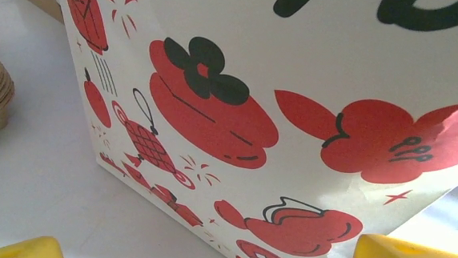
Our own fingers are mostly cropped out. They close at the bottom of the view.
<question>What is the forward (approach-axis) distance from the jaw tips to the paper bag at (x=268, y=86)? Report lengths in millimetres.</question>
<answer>~37 millimetres</answer>
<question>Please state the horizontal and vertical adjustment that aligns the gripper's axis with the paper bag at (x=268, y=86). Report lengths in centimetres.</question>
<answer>Right 2.1 centimetres and up 3.9 centimetres</answer>
